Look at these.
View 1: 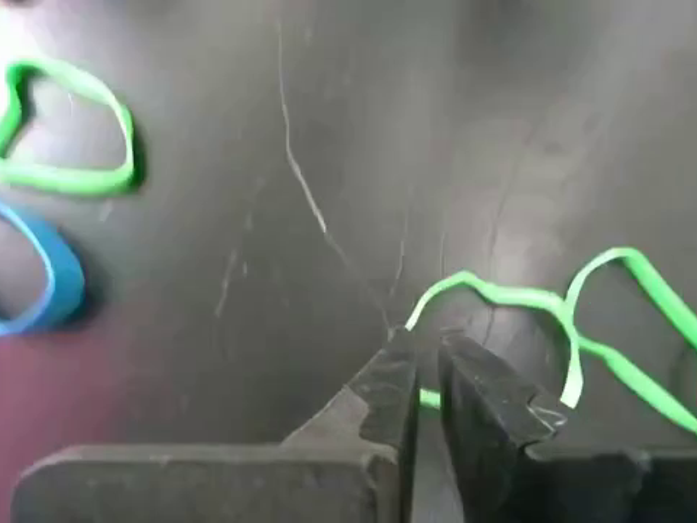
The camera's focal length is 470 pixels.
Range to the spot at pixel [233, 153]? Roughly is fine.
Approximately 177mm
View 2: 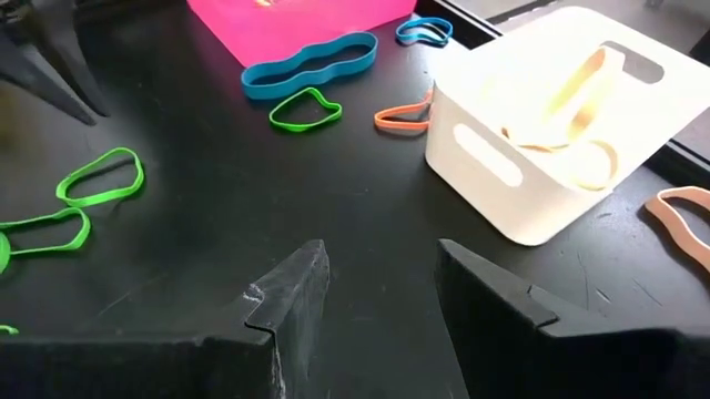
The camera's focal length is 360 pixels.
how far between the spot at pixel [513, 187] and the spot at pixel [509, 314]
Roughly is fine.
Approximately 189mm
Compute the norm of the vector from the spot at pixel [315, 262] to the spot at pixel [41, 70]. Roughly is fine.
Approximately 242mm
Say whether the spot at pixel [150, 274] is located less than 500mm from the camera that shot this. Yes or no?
Yes
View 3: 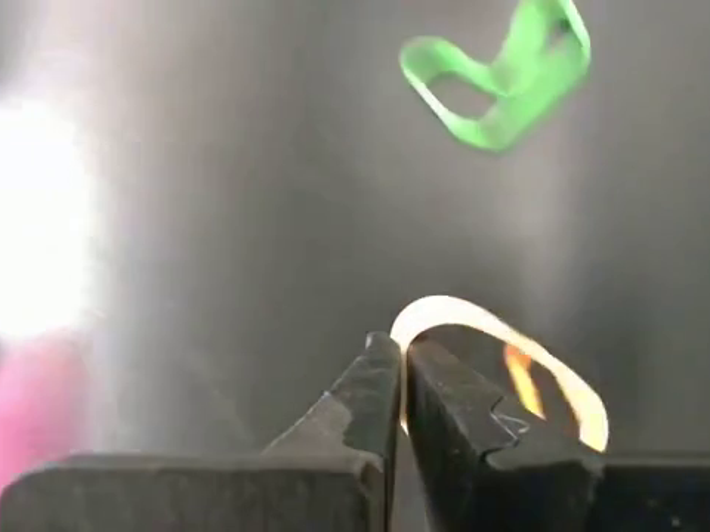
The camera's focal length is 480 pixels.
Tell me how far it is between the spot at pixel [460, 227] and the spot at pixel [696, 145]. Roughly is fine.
Approximately 80mm
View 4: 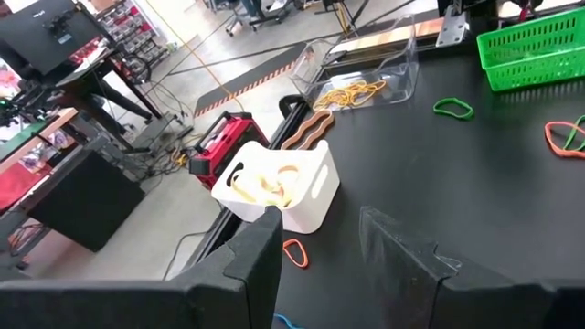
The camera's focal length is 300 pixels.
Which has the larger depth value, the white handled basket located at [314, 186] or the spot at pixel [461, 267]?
The white handled basket located at [314, 186]
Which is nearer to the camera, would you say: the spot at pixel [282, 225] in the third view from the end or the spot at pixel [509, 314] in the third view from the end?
The spot at pixel [509, 314] in the third view from the end
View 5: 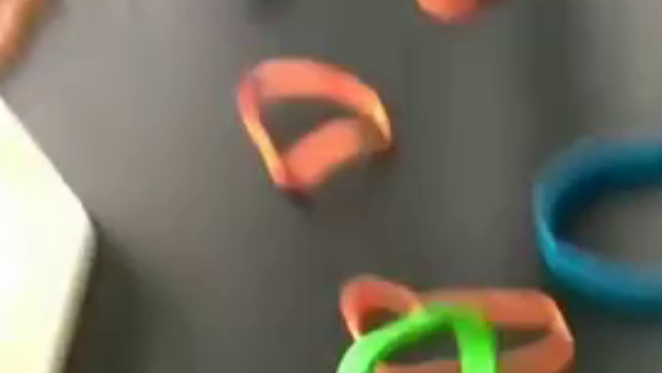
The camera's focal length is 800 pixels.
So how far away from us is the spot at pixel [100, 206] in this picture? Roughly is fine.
Approximately 349mm
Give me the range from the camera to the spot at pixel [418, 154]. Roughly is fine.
Approximately 311mm
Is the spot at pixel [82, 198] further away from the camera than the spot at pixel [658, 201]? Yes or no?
Yes
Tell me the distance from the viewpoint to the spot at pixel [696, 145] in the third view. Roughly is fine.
Approximately 154mm
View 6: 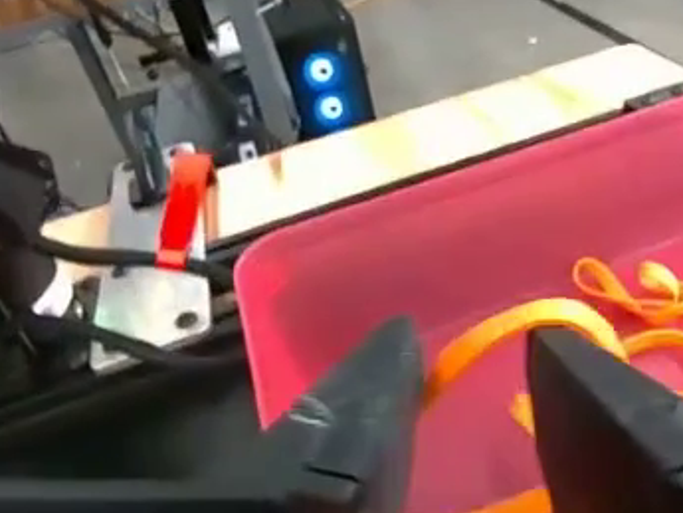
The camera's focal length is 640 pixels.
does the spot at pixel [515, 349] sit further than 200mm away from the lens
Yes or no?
Yes
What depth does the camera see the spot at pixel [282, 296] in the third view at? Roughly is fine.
Approximately 189mm
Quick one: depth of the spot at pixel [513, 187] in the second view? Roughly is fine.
Approximately 237mm
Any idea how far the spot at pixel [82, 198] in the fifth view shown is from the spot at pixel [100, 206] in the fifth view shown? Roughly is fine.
Approximately 11mm
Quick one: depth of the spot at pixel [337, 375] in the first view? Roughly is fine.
Approximately 160mm
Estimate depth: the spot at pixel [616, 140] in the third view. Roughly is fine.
Approximately 160mm
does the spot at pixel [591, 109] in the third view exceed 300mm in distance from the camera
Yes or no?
No
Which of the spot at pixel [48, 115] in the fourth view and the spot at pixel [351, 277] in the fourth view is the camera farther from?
The spot at pixel [48, 115] in the fourth view
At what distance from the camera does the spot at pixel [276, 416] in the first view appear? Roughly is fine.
Approximately 161mm
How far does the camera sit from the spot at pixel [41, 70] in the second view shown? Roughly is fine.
Approximately 217mm
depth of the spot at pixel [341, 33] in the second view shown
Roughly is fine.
Approximately 400mm
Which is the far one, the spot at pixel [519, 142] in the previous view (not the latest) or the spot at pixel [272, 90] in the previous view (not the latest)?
The spot at pixel [272, 90] in the previous view (not the latest)
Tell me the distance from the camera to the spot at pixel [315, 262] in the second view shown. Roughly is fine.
Approximately 87mm
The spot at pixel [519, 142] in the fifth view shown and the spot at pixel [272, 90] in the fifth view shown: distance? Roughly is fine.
Approximately 112mm
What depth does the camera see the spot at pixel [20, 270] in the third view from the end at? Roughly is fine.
Approximately 2653mm
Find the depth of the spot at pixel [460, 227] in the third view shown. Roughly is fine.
Approximately 173mm
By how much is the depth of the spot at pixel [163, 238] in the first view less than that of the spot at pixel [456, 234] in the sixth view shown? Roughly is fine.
71mm
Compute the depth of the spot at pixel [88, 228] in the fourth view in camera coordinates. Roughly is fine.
Approximately 2261mm
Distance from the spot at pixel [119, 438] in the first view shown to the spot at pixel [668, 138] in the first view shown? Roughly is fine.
Approximately 219mm
